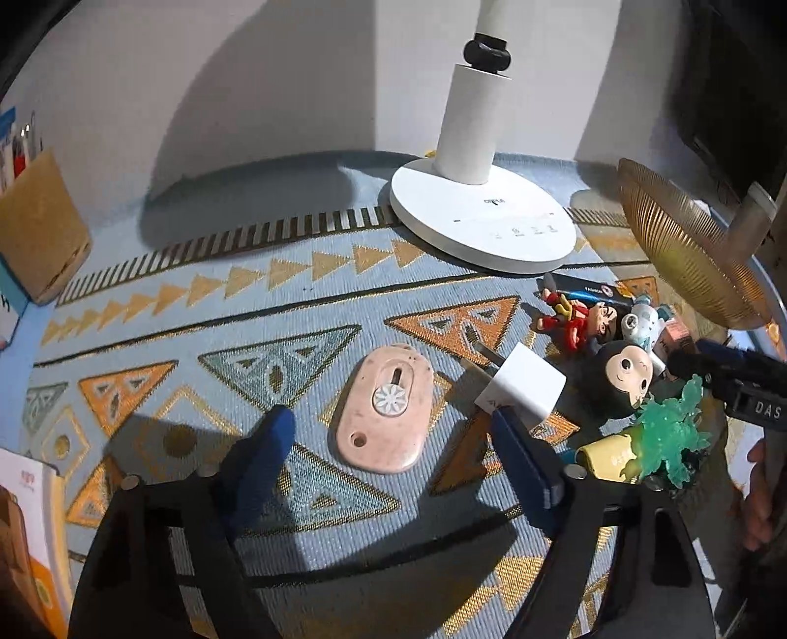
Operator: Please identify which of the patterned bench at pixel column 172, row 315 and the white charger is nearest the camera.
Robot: The white charger
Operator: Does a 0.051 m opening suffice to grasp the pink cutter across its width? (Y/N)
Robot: Y
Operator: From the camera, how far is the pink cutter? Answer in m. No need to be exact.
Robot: 0.12 m
